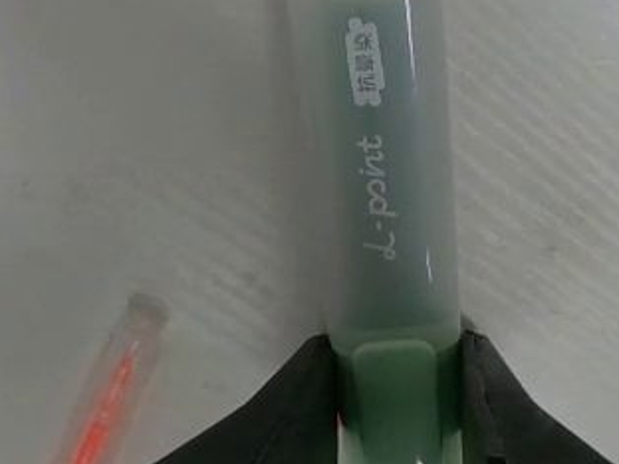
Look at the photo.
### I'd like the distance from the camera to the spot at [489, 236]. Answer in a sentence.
The spot at [489, 236] is at a depth of 0.142 m.

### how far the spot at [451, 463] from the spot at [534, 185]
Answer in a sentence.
In the real scene, the spot at [451, 463] and the spot at [534, 185] are separated by 0.053 m, point to point.

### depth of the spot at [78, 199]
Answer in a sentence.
Seen from the camera, the spot at [78, 199] lies at a depth of 0.147 m.

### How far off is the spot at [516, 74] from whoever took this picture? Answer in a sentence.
The distance between the lens and the spot at [516, 74] is 0.131 m.

